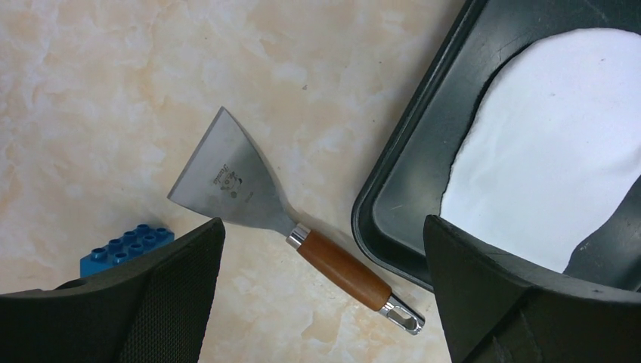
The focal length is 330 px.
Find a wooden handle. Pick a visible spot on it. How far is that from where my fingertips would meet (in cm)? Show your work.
Where the fingertips would meet: at (325, 224), depth ≈ 14.9 cm
Wooden handle: at (328, 257), depth ≈ 24.2 cm
Ahead = object depth − fingertip depth = 24.2 − 14.9 = 9.3 cm
Right of the fingertips ≈ 0.2 cm
Down from the fingertips ≈ 3.7 cm
Total distance = √(ahead² + right² + down²) = √(9.3² + 0.2² + 3.7²) = 10.0 cm
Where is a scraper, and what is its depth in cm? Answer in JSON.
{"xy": [223, 188], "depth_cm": 26.0}
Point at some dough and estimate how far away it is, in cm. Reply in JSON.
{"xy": [546, 168], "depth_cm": 23.1}
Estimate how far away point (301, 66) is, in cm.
23.6
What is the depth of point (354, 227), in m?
0.24
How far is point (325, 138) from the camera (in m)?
0.25
